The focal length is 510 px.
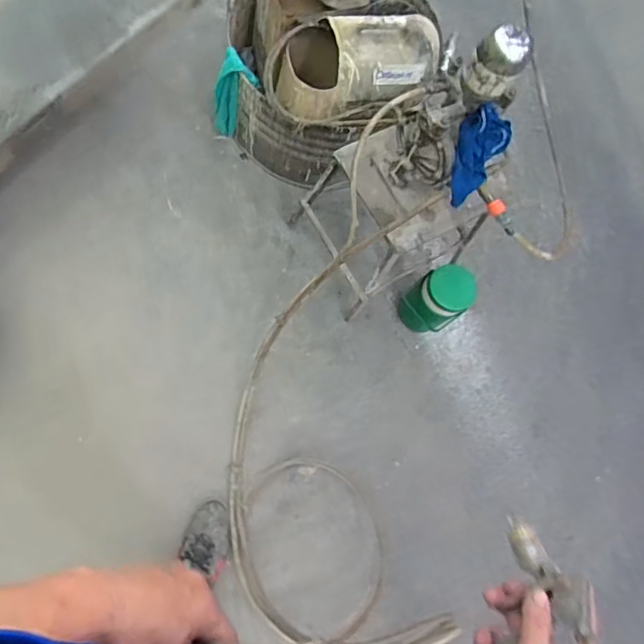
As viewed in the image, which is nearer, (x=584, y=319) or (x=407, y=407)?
(x=407, y=407)

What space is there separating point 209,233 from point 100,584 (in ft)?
3.677

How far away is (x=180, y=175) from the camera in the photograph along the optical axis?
140.1 centimetres

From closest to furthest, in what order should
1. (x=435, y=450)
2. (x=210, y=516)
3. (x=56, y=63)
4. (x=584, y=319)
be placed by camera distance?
1. (x=56, y=63)
2. (x=210, y=516)
3. (x=435, y=450)
4. (x=584, y=319)

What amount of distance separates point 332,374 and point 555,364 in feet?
2.081

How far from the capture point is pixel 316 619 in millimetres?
1166

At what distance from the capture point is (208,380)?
1.325 m

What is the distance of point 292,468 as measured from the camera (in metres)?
1.296

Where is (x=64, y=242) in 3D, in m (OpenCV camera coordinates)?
(-0.692, -0.214, 1.302)

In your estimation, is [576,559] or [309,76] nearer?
[309,76]

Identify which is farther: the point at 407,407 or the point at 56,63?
the point at 407,407

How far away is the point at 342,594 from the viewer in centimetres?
119.5

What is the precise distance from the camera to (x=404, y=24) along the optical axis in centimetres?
104.6

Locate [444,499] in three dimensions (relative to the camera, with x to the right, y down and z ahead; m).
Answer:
(0.289, 0.419, 1.323)

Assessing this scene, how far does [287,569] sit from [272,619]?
97 mm

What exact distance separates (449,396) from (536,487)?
296 mm

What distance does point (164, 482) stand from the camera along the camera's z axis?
127.4cm

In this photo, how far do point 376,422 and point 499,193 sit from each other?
2.132ft

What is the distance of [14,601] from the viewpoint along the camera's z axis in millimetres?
351

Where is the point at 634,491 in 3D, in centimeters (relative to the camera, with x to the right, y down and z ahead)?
(80.4, 42.8, 147.1)

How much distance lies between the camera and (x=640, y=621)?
1.354m

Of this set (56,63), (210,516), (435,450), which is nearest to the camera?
(56,63)

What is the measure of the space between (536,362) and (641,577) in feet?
1.788
